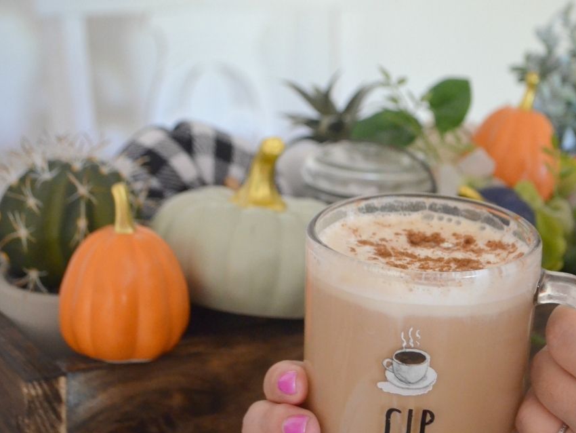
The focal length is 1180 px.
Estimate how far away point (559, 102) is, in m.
0.969
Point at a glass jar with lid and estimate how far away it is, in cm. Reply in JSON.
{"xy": [364, 172], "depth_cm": 74.6}
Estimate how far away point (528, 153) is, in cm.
80.8
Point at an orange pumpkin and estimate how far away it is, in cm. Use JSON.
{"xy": [122, 292], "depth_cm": 61.5}
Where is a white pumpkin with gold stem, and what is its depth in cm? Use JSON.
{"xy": [242, 241], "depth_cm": 66.3}
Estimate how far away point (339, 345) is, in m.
0.493
